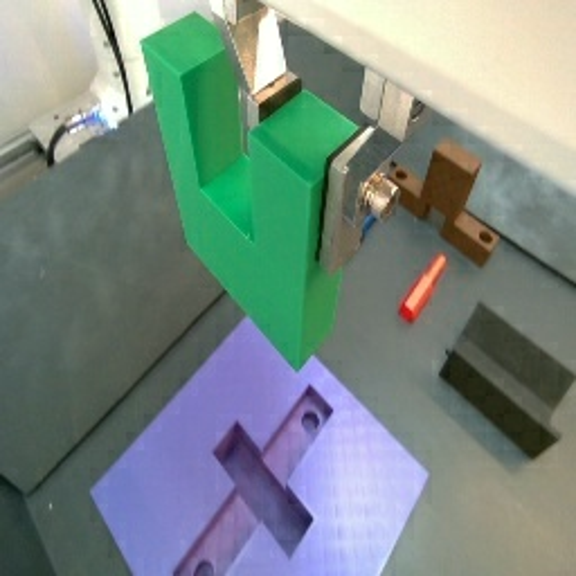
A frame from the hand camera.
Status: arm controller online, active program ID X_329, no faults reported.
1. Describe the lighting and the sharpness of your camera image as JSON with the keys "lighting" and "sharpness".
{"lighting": "bright enough to see the parts clearly", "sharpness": "slightly soft, low resolution"}
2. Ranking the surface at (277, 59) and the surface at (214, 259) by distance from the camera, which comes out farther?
The surface at (214, 259) is further.
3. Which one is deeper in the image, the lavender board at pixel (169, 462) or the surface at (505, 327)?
Probably the surface at (505, 327).
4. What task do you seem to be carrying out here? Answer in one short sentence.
I seem to be assembling block-like parts onto a base with recessed slots.
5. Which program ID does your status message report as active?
X_329
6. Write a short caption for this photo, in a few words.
Gripper holding a green U-shaped block
